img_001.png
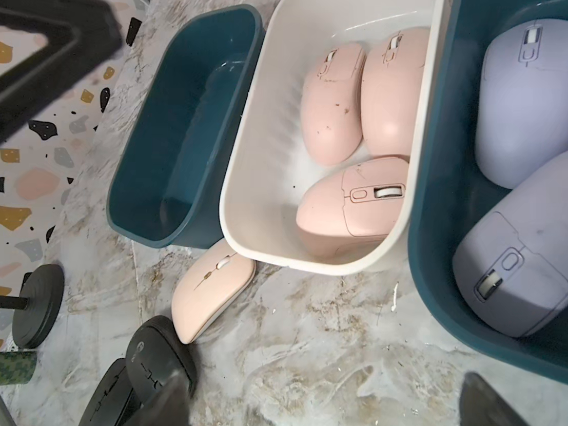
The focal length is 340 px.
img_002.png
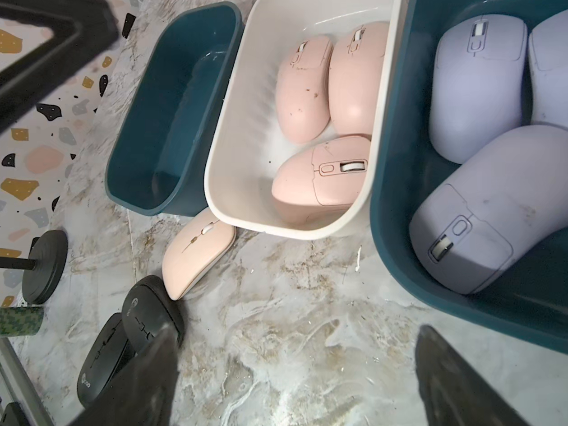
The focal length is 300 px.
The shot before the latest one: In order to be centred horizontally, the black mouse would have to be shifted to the right.
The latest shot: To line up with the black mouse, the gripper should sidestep left.
